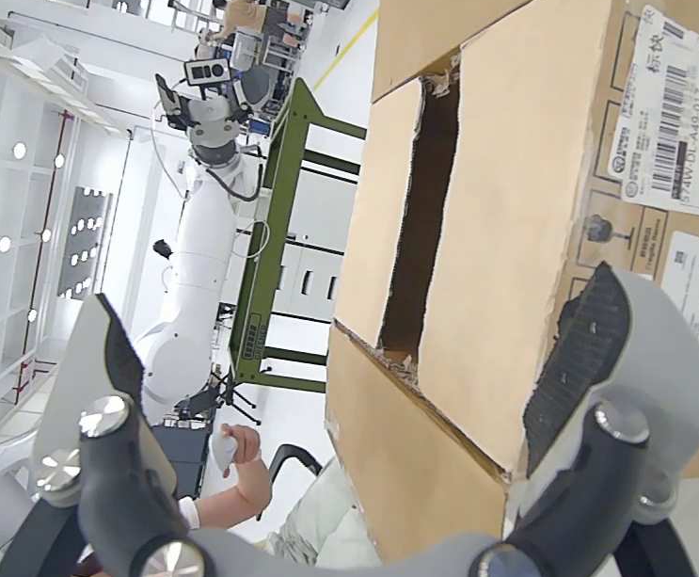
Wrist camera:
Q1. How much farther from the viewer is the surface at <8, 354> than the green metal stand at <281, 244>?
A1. 5.39 m, approximately.

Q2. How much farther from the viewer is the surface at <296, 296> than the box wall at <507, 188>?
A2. 2.00 m, approximately.

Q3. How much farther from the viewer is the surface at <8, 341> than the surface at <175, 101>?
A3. 5.87 m, approximately.

